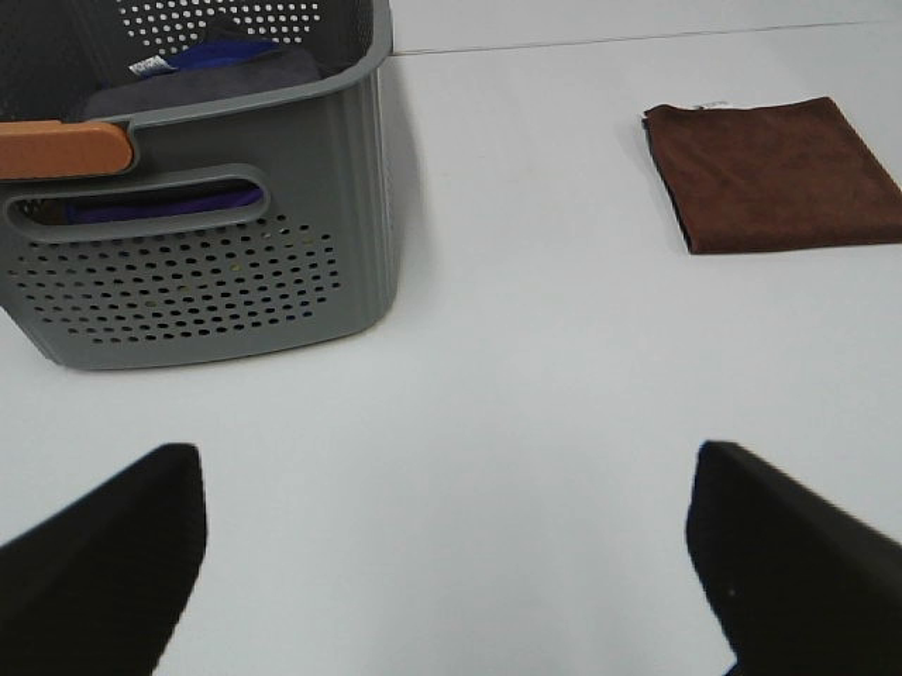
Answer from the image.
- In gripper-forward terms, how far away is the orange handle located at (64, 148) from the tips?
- about 0.190 metres
